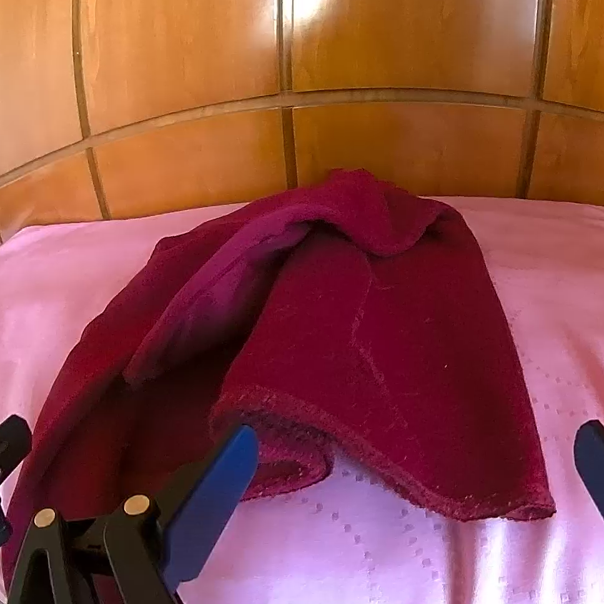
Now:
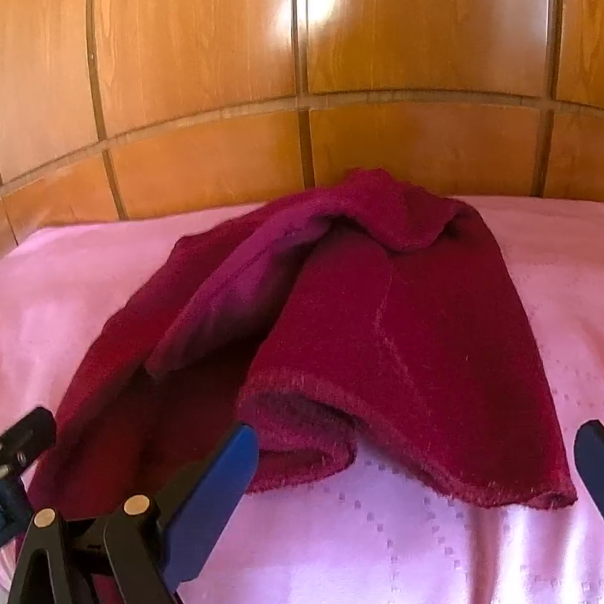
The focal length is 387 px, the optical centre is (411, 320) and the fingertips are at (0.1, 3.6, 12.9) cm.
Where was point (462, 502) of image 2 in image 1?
[439, 515]
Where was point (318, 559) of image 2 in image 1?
[295, 570]
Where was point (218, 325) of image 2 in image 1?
[195, 333]
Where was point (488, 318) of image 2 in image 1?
[467, 325]
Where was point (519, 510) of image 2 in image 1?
[497, 522]
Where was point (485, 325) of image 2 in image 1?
[463, 332]
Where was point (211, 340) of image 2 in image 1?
[187, 348]
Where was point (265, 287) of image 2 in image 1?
[242, 293]
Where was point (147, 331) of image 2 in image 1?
[125, 340]
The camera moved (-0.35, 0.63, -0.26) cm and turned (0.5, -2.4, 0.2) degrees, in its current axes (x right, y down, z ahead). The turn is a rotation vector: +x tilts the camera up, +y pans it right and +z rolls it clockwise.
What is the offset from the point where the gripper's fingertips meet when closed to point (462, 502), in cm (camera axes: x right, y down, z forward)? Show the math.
Match in image 1: (439, 515)
Lens distortion: too large to triangulate
Depth ≈ 15.8 cm
Right of the camera ≈ 2.3 cm
Down from the camera ≈ 8.1 cm
From the fingertips = (right, down, depth) - fingertips = (2.3, 8.1, 15.8) - (0.1, 3.6, 12.9) = (2.2, 4.5, 2.9) cm
Between the fingers? no
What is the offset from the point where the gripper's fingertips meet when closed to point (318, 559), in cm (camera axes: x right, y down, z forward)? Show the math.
Match in image 1: (295, 570)
Lens distortion: too large to triangulate
Depth ≈ 13.7 cm
Right of the camera ≈ -3.9 cm
Down from the camera ≈ 10.1 cm
From the fingertips = (right, down, depth) - fingertips = (-3.9, 10.1, 13.7) - (0.1, 3.6, 12.9) = (-4.0, 6.5, 0.8) cm
Between the fingers? no
